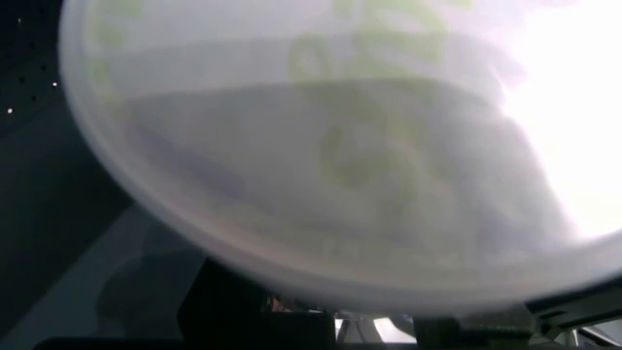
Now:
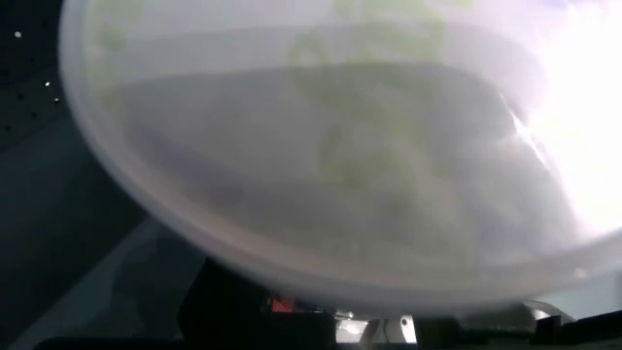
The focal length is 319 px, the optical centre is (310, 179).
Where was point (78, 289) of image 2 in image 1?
[17, 327]
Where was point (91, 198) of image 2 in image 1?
[29, 228]
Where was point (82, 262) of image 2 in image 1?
[21, 297]
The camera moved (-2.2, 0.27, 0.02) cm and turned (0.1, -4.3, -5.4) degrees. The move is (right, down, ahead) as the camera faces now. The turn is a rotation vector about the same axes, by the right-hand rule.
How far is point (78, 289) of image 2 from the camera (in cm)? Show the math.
Match in image 1: (17, 327)
Lens distortion: small
Corrected for the turn = (17, 327) rotated by (-0.1, 4.3, 5.4) degrees = (47, 293)
Shift in x = 47 − 78 = -31 px
Pixels from centre = 47 − 310 = -263 px
Depth = (focal length × move right − pixels from centre × move ahead) ÷ shift = (319 × (-2.2) − (-263) × 0.02) ÷ (-31) = (-701.8 − (-5.26)) ÷ (-31) = -696.54 ÷ (-31) = 22.5 cm
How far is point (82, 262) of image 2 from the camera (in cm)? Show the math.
Match in image 1: (21, 297)
Lens distortion: small
Corrected for the turn = (21, 297) rotated by (-0.1, 4.3, 5.4) degrees = (53, 265)
Shift in x = 53 − 82 = -29 px
Pixels from centre = 53 − 310 = -257 px
Depth = (focal length × move right − pixels from centre × move ahead) ÷ shift = (319 × (-2.2) − (-257) × 0.02) ÷ (-29) = (-701.8 − (-5.14)) ÷ (-29) = -696.66 ÷ (-29) = 24.0 cm
